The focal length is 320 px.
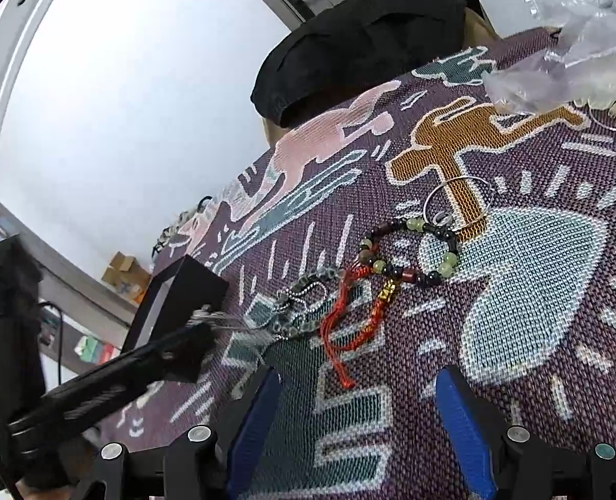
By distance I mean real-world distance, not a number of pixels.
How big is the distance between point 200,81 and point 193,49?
198 millimetres

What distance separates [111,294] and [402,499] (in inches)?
117.15

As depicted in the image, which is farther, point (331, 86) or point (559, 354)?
point (331, 86)

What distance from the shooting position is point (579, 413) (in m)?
0.076

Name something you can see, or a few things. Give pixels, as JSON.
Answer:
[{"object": "dark-and-green beaded bracelet", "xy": [412, 250]}, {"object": "thin wire hoop", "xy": [458, 199]}]

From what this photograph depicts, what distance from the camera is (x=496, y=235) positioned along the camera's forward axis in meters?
0.157

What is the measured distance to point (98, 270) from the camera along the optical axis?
2493mm

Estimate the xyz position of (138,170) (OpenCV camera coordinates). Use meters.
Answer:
(-1.126, -0.547, 1.850)

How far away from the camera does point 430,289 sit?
166 millimetres

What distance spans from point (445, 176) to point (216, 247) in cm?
32.9

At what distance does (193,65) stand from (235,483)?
182.5 cm

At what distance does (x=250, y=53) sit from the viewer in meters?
1.393

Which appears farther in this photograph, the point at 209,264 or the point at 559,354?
the point at 209,264

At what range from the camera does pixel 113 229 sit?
2.189 meters

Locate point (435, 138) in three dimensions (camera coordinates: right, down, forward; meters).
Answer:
(0.109, -0.103, 0.256)

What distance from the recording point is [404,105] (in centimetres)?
34.5

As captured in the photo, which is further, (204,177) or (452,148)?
(204,177)

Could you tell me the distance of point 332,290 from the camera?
0.728 ft
